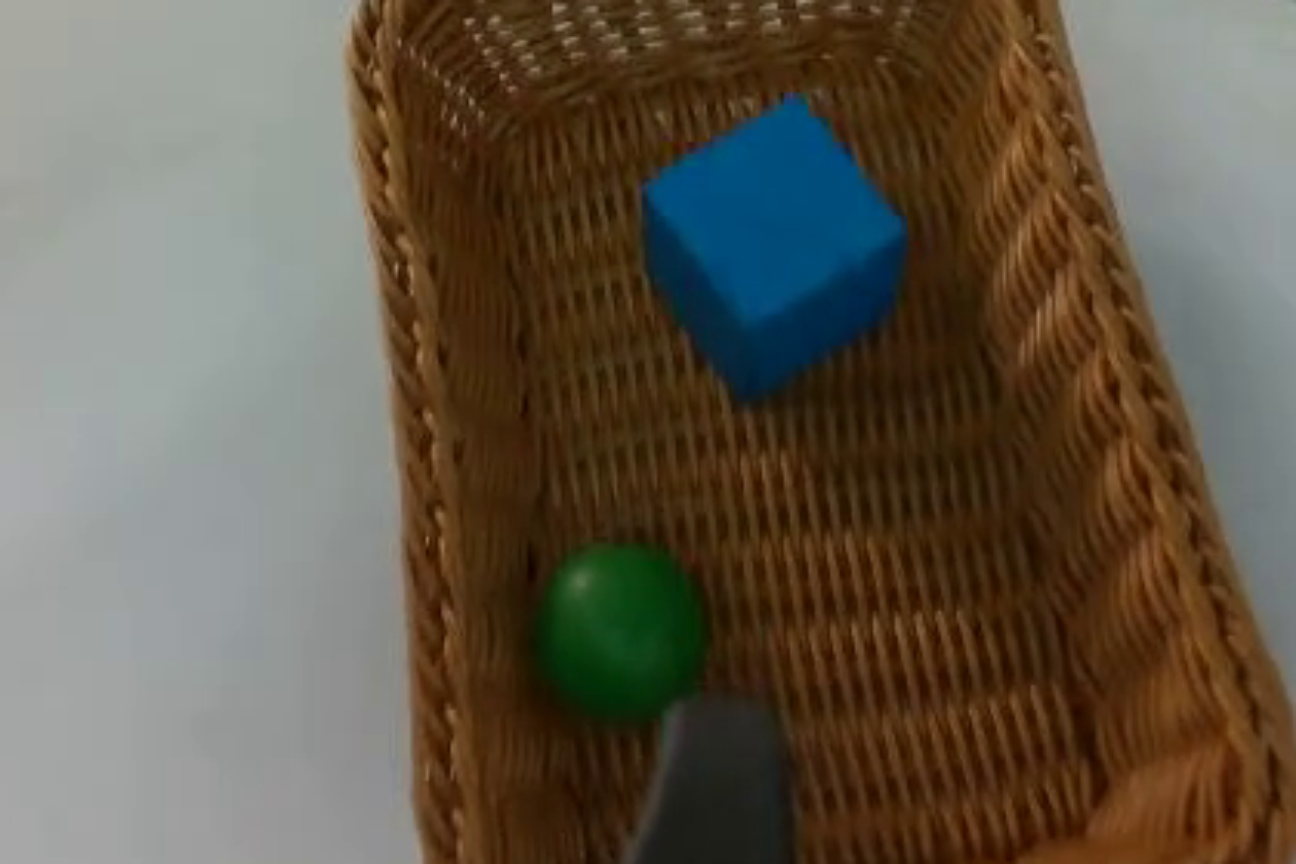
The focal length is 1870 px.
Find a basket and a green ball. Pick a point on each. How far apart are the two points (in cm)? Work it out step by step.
Basket: at (399, 300), depth ≈ 47.8 cm
Green ball: at (615, 627), depth ≈ 44.6 cm
Difference in the image plane ≈ 9.5 cm
Depth difference = 47.8 - 44.6 = 3.2 cm
Total distance = √(difference in the image plane² + depth difference²) = √(9.5² + 3.2²) = 10.0 cm
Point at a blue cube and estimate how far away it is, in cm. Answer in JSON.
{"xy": [772, 242], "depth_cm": 47.4}
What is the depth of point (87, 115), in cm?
57.8
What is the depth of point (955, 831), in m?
0.461
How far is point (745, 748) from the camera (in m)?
0.108
